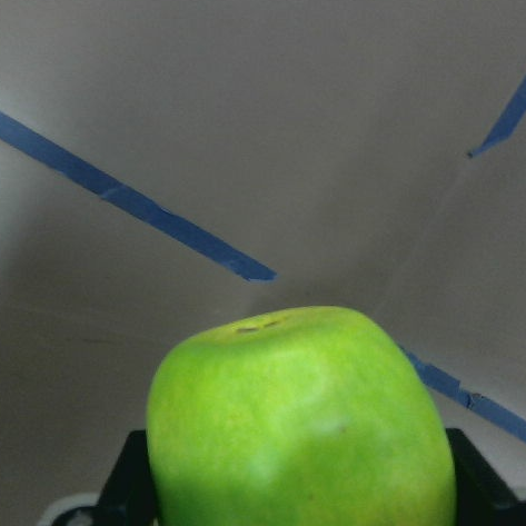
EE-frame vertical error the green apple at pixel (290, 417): Up: 2.3 centimetres.
